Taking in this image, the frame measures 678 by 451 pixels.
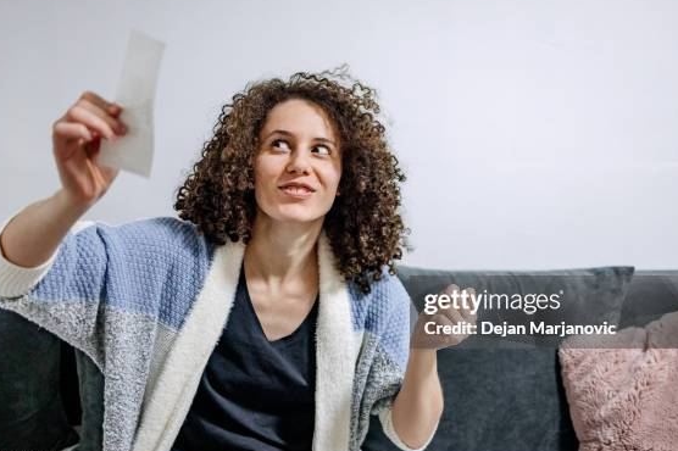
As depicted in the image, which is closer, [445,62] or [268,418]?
[268,418]

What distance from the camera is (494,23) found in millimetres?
1488

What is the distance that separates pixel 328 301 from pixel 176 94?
2.20 ft

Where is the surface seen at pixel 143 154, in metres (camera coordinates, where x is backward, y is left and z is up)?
(-0.68, 0.21, 0.08)

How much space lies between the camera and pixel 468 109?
150 cm

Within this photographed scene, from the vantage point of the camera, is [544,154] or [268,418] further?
[544,154]

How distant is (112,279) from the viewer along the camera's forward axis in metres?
0.90

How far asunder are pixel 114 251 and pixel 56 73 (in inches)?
26.5

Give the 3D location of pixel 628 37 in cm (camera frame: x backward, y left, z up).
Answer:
(-154, -72, 47)

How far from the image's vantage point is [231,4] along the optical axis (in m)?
1.41

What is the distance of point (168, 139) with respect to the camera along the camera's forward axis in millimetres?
1410

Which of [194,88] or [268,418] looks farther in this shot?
[194,88]

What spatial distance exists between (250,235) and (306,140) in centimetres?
19

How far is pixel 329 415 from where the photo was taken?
101 cm

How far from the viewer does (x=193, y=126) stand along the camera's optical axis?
1.41m

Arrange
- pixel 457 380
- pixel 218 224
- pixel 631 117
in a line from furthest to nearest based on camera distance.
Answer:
1. pixel 631 117
2. pixel 457 380
3. pixel 218 224

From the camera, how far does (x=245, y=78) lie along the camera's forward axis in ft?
4.63

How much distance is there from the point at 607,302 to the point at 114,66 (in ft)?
4.05

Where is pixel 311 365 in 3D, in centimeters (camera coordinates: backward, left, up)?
(-102, 5, -23)

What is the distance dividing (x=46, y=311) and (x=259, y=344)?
32 centimetres

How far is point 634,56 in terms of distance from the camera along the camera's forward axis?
5.07 feet

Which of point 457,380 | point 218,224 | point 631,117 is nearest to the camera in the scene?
point 218,224

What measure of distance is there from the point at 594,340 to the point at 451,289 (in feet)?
2.11
